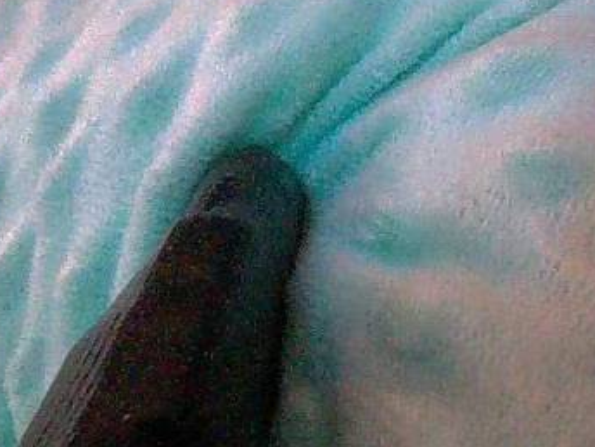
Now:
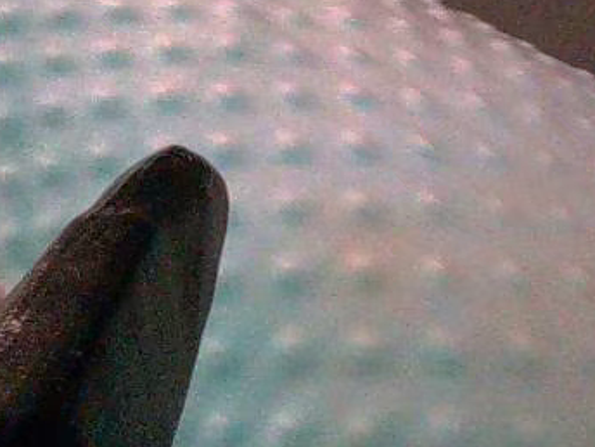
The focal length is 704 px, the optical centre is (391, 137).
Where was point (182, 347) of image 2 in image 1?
on the gripper
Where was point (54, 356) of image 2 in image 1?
on the gripper
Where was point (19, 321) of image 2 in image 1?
on the gripper
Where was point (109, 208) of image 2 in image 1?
on the gripper
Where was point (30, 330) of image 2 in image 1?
on the gripper
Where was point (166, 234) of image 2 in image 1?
on the gripper
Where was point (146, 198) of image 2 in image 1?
on the gripper
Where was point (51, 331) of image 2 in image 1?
on the gripper
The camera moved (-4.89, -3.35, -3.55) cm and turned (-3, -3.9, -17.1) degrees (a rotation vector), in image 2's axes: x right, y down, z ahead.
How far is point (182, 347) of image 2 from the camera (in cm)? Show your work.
Same point in image 1: it moves with the camera, so can't triangulate
Depth by eye ≈ 8.3 cm
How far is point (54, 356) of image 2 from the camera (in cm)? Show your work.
Same point in image 1: it moves with the camera, so can't triangulate
Depth by eye ≈ 5.8 cm
